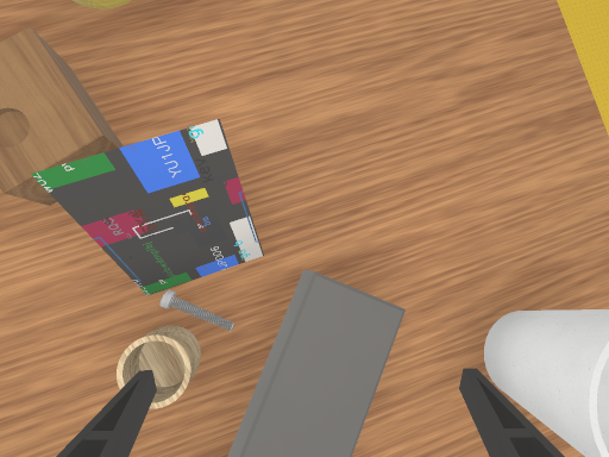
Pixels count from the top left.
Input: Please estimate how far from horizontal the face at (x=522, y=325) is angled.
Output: about 83 degrees
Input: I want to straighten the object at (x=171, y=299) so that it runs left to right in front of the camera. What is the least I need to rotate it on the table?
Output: about 24 degrees
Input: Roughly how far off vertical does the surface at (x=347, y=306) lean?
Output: about 90 degrees
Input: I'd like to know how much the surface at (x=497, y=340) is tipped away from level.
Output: about 83 degrees
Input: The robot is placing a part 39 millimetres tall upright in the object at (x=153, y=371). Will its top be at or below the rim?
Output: no
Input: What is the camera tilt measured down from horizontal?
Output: about 82 degrees
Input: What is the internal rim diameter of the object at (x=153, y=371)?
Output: about 27 millimetres
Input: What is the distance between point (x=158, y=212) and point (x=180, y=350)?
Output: about 65 millimetres
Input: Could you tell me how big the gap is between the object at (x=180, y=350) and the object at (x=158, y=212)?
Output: about 18 millimetres
